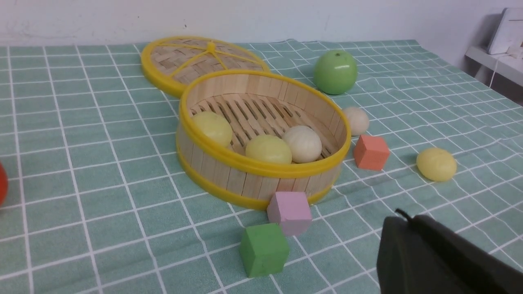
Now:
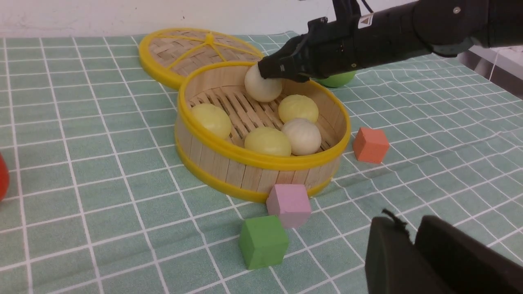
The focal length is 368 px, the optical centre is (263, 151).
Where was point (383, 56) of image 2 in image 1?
moved
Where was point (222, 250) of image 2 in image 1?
[222, 257]
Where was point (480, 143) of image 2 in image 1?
[481, 150]
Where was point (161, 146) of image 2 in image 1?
[162, 154]
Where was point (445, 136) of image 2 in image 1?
[446, 143]
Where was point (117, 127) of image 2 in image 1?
[119, 134]
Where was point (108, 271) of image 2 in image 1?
[109, 279]
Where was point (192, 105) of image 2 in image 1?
[193, 113]
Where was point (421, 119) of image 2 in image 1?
[421, 126]
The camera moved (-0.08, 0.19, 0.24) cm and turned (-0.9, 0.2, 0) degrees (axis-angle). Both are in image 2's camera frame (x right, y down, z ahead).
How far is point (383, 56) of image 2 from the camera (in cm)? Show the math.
Match in image 1: it moved, so can't triangulate
Estimated depth ≈ 38.8 cm
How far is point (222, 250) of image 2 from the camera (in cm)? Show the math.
Match in image 1: (222, 257)
Lens distortion: small
With the camera's turn undone = (222, 257) rotated by (0.9, -0.2, 0) degrees = (221, 251)
Parallax in x = 221 - 222 = -1 px, too small to triangulate
Estimated depth ≈ 35.4 cm
